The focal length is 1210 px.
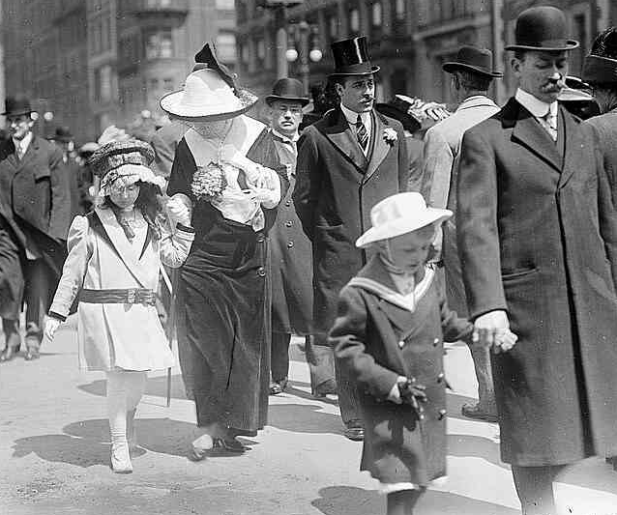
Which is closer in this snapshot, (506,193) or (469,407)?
(506,193)

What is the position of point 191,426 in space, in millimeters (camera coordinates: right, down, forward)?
(-607, 882, 6310)

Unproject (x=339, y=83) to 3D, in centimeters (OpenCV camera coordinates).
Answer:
(15, -82, 570)

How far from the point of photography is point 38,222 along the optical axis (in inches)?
356

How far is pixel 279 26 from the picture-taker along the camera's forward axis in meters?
6.90

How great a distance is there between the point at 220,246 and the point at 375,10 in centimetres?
308

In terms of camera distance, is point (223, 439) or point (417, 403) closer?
point (417, 403)

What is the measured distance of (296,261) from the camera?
7.46 metres

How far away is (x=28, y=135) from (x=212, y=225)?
12.8 feet

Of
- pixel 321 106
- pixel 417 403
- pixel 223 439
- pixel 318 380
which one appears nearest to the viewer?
pixel 417 403

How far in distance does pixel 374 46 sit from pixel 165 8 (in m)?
2.36

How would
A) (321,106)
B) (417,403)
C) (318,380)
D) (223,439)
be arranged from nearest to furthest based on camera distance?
(417,403) → (223,439) → (318,380) → (321,106)

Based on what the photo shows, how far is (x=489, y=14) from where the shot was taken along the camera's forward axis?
28.1 feet

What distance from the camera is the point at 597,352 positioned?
3940 millimetres

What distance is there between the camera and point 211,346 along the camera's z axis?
5.58m

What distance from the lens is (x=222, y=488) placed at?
16.3 ft

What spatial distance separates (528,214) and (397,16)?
4701mm

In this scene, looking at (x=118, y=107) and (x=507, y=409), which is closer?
(x=507, y=409)

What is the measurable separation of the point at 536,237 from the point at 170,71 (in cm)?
320

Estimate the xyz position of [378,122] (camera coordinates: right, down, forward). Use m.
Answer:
(0.33, -0.63, 5.66)

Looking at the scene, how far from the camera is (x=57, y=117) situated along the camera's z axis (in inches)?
322

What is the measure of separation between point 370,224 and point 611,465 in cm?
151

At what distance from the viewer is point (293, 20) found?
322 inches
